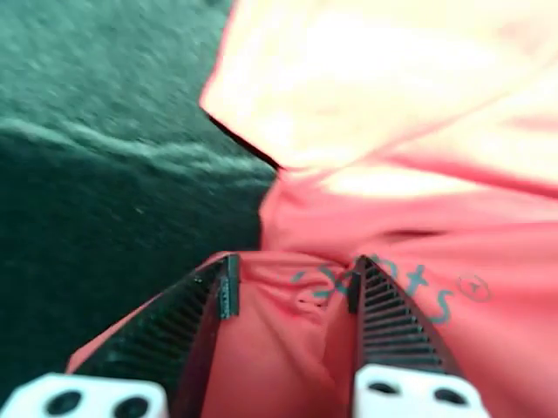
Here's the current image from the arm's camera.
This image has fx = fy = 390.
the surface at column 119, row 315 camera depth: 17 cm
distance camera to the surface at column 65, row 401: 7 cm
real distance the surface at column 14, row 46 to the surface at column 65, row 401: 15 cm
